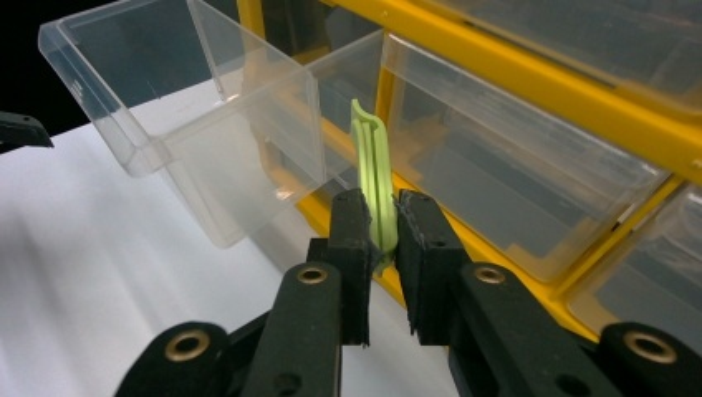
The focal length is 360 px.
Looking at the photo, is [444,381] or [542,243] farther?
[444,381]

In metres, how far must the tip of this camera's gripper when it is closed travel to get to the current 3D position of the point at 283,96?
0.07

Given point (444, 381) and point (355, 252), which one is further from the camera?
point (444, 381)

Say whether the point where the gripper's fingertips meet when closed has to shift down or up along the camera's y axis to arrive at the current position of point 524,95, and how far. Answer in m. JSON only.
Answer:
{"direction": "up", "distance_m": 0.043}

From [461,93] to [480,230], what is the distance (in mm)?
76

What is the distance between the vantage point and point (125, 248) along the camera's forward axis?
0.32m

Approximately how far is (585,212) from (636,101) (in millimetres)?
46

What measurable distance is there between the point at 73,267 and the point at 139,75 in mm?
193

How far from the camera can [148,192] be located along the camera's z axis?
1.174 feet

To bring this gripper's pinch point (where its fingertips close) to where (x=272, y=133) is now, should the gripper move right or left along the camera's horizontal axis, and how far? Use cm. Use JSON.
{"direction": "left", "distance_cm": 4.3}

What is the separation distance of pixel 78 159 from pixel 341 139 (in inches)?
13.37

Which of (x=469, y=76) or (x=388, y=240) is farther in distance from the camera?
(x=469, y=76)

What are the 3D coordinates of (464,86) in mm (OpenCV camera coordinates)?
(45, -44, 142)

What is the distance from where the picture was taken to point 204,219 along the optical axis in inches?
6.37

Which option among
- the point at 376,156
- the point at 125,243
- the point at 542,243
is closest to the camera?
the point at 376,156

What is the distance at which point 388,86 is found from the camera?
0.19 m

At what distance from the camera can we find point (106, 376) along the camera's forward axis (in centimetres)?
24.8

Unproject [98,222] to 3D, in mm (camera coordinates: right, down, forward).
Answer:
(-234, 23, 331)

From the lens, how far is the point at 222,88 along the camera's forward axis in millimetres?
242

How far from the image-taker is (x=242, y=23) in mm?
249

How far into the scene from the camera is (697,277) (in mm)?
119

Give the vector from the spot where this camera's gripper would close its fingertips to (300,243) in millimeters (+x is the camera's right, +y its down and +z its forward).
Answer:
(-54, 35, 213)

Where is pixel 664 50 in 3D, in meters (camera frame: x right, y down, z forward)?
(0.087, -0.041, 0.099)

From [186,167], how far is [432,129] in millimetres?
114

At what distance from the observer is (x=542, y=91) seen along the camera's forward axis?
122 millimetres

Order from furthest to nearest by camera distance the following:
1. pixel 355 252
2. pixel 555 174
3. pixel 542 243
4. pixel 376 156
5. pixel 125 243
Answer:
pixel 125 243
pixel 542 243
pixel 555 174
pixel 376 156
pixel 355 252

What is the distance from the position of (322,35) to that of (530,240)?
0.19 m
